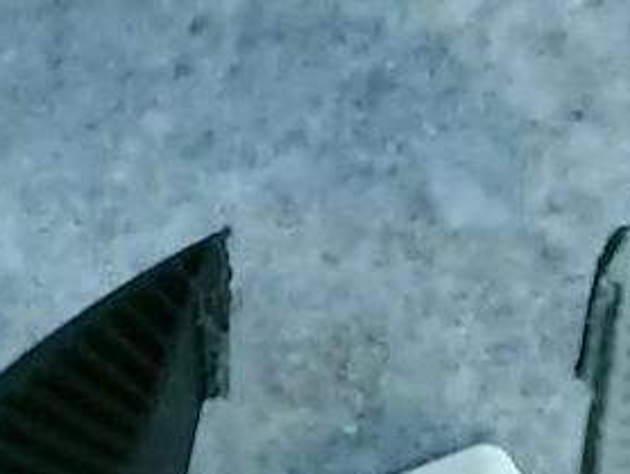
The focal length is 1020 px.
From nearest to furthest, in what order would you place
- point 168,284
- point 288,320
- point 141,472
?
point 141,472 → point 168,284 → point 288,320

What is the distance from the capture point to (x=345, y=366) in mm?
152

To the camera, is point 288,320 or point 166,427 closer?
point 166,427

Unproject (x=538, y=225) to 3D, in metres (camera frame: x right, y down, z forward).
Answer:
(0.030, -0.002, 0.139)

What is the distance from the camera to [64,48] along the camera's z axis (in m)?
0.125

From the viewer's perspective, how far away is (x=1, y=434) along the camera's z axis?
0.095 meters

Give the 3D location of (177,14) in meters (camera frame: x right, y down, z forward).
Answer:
(-0.017, -0.027, 0.122)

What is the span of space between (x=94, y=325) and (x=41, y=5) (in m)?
0.040

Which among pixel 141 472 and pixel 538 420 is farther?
pixel 538 420

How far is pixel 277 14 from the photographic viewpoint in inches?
4.82

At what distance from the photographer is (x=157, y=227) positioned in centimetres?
13.9

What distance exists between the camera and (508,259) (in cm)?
14.2

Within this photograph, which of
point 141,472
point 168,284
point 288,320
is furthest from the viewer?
point 288,320

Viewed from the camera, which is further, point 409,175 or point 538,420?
point 538,420

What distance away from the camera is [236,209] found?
5.41 inches

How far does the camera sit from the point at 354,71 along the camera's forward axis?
4.98 inches

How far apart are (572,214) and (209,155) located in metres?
0.049

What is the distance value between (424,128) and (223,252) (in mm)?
30

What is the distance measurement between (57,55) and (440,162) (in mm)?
51

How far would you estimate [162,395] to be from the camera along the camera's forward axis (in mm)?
108

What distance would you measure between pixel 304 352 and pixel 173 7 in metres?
0.055

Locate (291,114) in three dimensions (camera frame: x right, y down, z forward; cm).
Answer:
(-0.3, -1.6, 13.0)
